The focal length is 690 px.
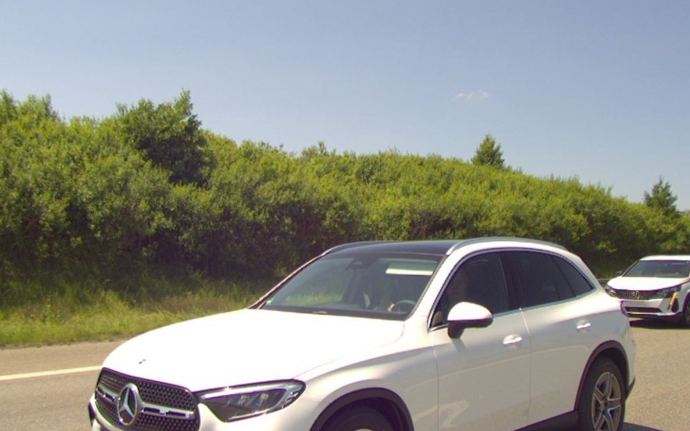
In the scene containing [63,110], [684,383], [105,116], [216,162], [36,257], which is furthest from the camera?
[216,162]

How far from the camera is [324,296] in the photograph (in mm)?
5530

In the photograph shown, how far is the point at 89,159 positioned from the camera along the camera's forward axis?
25.5m

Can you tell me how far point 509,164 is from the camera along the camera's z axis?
55.3 m

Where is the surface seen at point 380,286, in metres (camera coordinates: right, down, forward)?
(0.30, 0.62, 6.25)

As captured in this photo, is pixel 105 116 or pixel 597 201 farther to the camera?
pixel 597 201

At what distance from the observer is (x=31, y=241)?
70.3 ft

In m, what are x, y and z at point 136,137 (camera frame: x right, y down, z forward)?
(-8.16, -2.93, 26.46)

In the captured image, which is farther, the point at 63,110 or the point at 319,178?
the point at 319,178

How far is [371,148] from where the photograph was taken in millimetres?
44385

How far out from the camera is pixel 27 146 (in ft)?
79.5

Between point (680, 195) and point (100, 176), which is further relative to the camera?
point (680, 195)

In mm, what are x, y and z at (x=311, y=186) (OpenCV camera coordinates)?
(-1490, -1209, 29923)

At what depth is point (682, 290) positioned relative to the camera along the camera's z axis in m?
16.2

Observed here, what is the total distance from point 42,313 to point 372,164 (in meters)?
26.9

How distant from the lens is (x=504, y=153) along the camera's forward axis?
57.3 metres

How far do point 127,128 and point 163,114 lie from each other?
224 cm

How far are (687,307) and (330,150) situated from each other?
29.4 metres

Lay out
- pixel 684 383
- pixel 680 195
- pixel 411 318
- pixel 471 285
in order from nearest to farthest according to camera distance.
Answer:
pixel 411 318 → pixel 471 285 → pixel 684 383 → pixel 680 195

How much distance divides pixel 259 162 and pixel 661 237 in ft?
149

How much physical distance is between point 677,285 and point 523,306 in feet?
44.3

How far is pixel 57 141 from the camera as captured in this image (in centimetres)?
2299

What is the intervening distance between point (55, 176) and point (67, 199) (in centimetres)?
152
